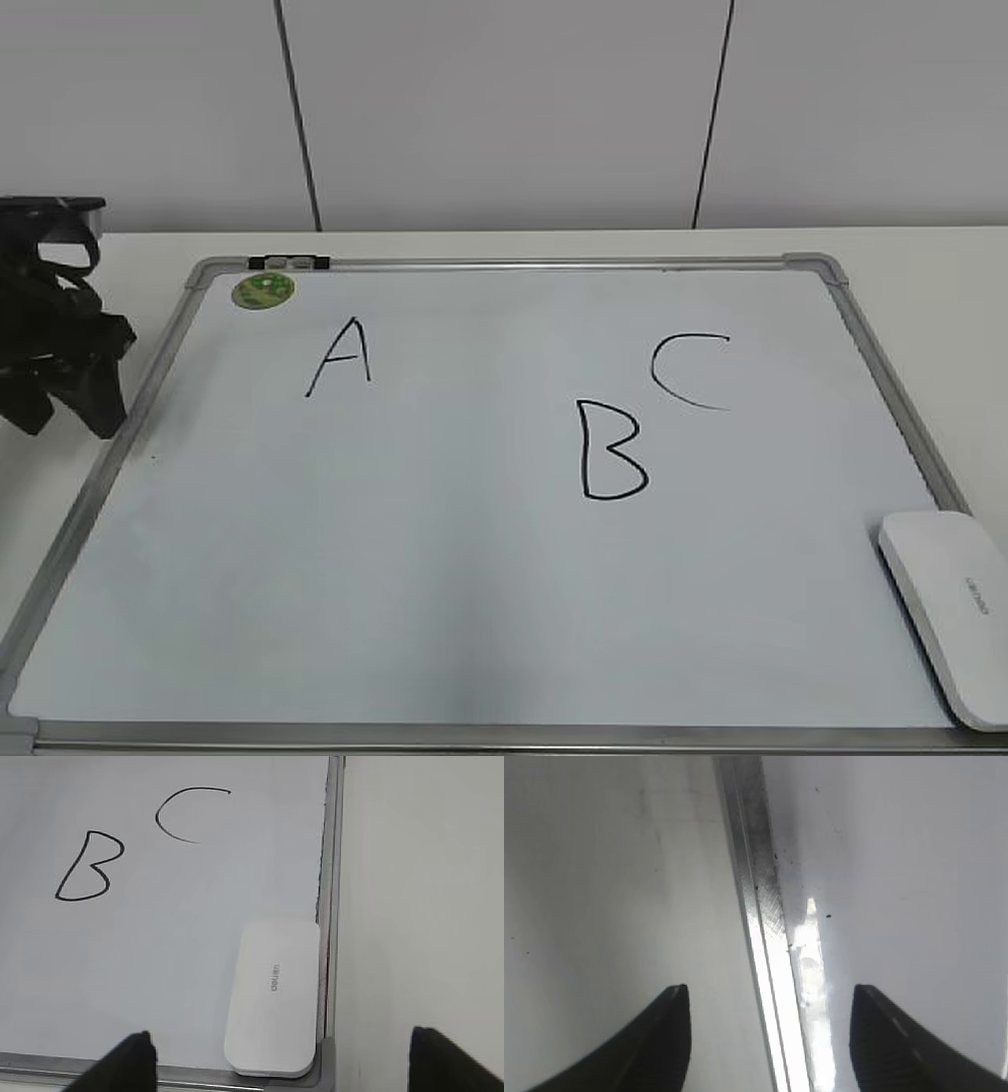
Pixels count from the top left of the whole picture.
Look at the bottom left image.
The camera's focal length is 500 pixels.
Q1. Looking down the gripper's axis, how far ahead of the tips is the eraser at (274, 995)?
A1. 21.7 centimeters.

